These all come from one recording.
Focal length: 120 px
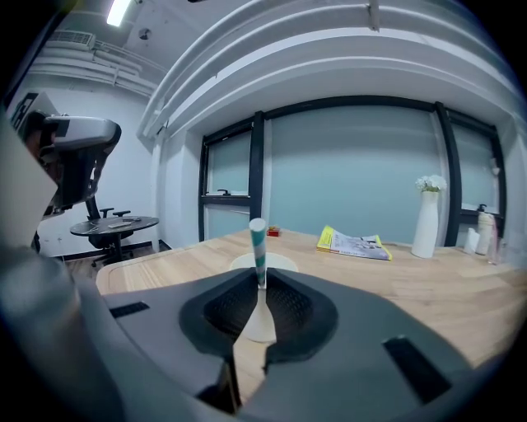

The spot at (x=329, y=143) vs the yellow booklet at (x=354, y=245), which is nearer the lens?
The yellow booklet at (x=354, y=245).
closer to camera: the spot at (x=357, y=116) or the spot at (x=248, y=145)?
The spot at (x=357, y=116).
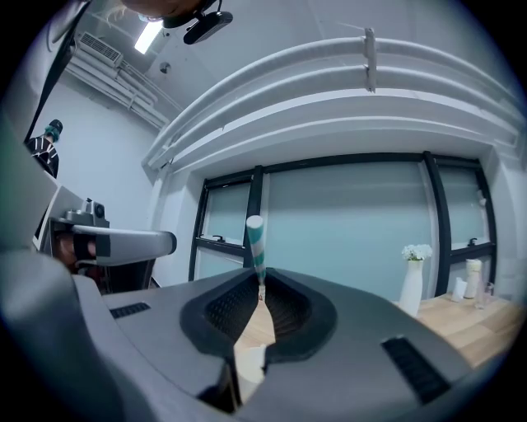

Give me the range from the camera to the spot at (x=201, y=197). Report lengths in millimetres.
Approximately 1580 millimeters.
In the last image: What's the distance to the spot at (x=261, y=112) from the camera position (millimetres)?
Approximately 906 millimeters.
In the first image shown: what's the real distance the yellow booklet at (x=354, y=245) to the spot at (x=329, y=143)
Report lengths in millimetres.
Approximately 793 millimeters.
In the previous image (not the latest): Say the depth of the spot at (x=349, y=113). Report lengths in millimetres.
Approximately 723 millimeters.
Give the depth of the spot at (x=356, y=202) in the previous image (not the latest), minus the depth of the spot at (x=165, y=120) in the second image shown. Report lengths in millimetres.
-705 millimeters.
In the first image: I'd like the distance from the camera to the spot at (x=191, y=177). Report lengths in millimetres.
Approximately 1381 millimeters.
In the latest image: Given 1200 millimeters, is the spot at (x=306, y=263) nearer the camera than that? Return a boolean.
True
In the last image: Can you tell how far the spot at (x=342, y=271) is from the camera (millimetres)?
Approximately 777 millimeters.
